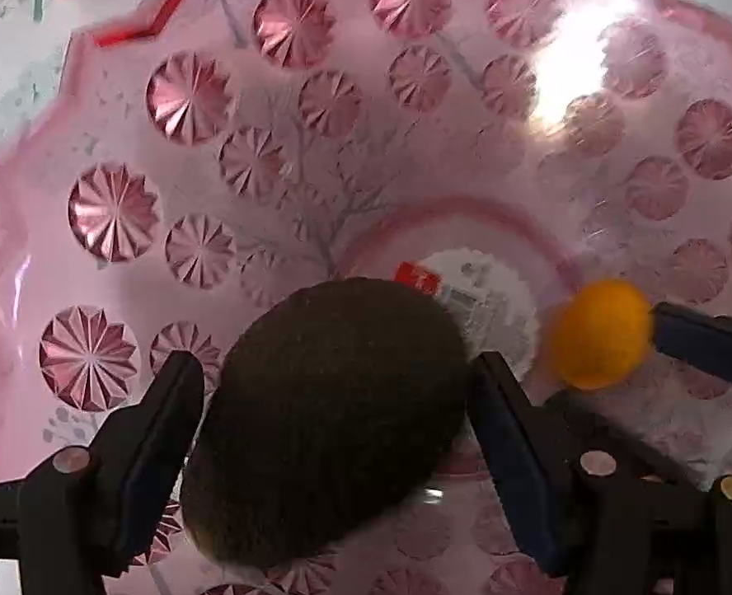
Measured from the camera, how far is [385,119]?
17.1 centimetres

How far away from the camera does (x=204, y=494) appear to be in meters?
0.09

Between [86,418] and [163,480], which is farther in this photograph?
[86,418]

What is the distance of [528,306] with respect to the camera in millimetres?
170

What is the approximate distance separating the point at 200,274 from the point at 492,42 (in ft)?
0.43

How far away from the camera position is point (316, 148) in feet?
0.55

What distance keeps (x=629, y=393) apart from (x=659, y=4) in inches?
5.48

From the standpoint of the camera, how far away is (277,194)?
0.16m

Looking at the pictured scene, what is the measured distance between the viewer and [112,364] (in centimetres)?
12.4

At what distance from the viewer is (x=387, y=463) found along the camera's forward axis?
3.56 inches

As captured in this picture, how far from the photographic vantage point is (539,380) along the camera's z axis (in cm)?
16.5

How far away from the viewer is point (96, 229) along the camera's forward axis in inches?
4.98

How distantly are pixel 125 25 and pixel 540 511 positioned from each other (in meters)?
0.16

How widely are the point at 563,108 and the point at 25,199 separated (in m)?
0.18

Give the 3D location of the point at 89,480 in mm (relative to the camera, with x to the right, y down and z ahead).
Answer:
(-43, 31, 69)

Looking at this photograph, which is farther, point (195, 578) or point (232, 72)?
point (232, 72)

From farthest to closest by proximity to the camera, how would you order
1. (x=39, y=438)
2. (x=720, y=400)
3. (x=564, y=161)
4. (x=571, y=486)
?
(x=564, y=161) → (x=720, y=400) → (x=39, y=438) → (x=571, y=486)

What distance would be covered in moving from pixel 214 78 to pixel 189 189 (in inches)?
1.43

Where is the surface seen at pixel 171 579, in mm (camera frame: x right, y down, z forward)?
(-46, 73, 107)

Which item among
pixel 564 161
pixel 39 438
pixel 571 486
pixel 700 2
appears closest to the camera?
pixel 571 486

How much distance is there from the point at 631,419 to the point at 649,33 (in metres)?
0.14

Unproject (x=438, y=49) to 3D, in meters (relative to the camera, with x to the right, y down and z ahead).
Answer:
(0.027, -0.087, 0.165)

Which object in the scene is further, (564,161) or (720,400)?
(564,161)
